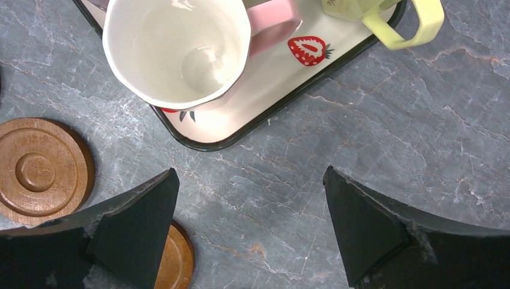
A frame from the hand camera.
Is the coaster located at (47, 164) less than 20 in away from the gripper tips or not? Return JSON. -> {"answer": true}
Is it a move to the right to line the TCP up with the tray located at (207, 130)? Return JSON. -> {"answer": false}
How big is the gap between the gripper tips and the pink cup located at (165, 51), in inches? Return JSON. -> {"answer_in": 4.7}
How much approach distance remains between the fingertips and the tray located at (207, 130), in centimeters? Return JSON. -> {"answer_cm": 9.5}
